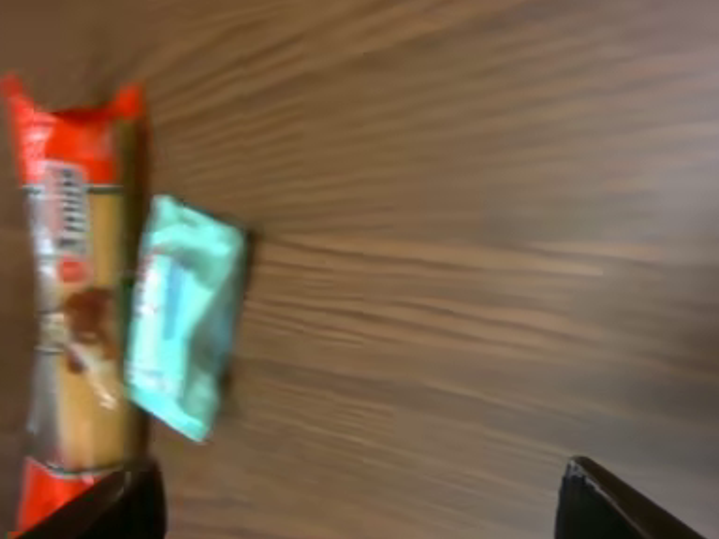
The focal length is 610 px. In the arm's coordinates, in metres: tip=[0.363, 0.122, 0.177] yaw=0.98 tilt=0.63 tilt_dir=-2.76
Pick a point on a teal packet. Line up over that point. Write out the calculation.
Teal packet: at (195, 247)
Where the gripper would land: (588, 317)
Offset right in the image ≈ -0.209 m
Offset up in the image ≈ 0.022 m
Image right, in the arm's axes = (cos(yaw), sin(yaw)) = (cos(0.98), sin(0.98)) = (0.557, 0.830)
Image up, in the arm's axes = (-sin(yaw), cos(yaw)) = (-0.830, 0.557)
Move = offset right · image right + offset up · image up = -0.209 · (0.557, 0.830) + 0.022 · (-0.830, 0.557) = (-0.135, -0.161) m
Target = tip + move = (0.363, 0.122) + (-0.135, -0.161) = (0.228, -0.039) m
Distance to move = √((-0.135)² + (-0.161)²) = 0.210 m
Lined up before moving (within 0.02 m)? 0.210 ≥ 0.02, so no
